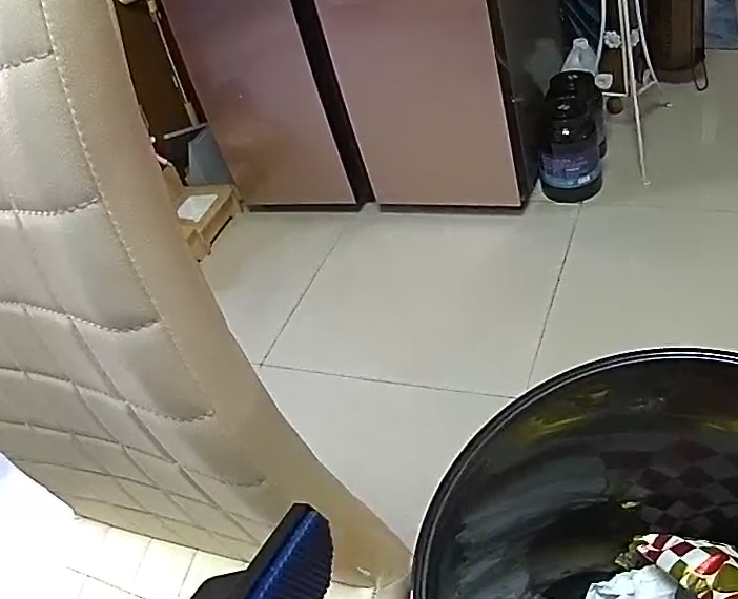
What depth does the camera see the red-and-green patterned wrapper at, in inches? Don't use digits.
Ten inches

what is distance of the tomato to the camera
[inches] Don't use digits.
Not in view

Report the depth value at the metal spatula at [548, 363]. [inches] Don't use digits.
Not in the image

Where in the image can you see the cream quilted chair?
[11, 209]

